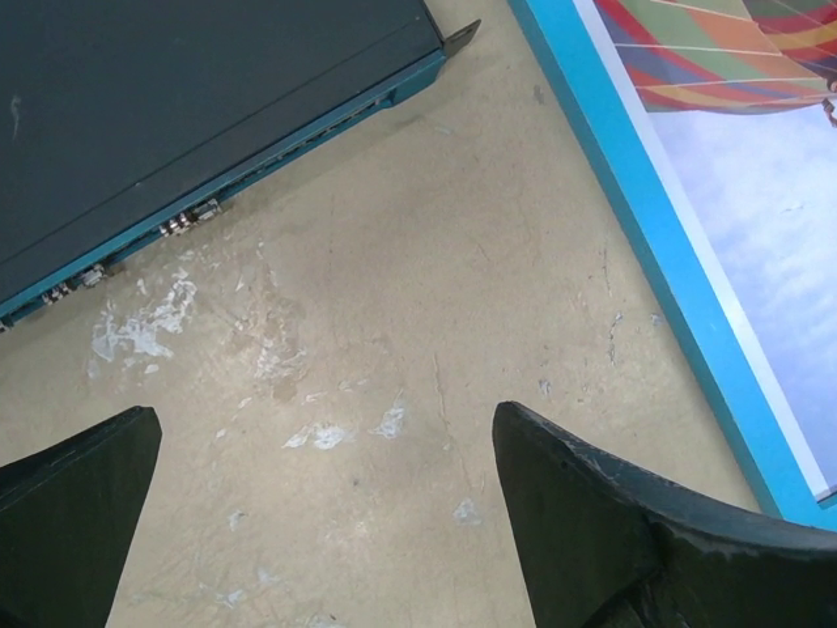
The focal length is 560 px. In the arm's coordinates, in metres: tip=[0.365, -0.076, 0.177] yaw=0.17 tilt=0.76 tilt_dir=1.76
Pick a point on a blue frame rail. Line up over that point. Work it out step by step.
Blue frame rail: pixel (633, 179)
Going straight down, the gripper lands at: (344, 343)
Offset right in the image ~ 0.149 m
Offset up in the image ~ 0.088 m
Image right, in the arm's axes = (cos(yaw), sin(yaw)) = (cos(0.17), sin(0.17)) = (0.986, 0.169)
Image up, in the arm's axes = (-sin(yaw), cos(yaw)) = (-0.169, 0.986)
Move = offset right * image right + offset up * image up = 0.149 * (0.986, 0.169) + 0.088 * (-0.169, 0.986) = (0.132, 0.112) m
Target = tip + move = (0.365, -0.076) + (0.132, 0.112) = (0.497, 0.036) m
Distance to move = sqrt(0.132**2 + 0.112**2) = 0.173 m
Already lined up (within 0.02 m)? 0.173 >= 0.02, so no
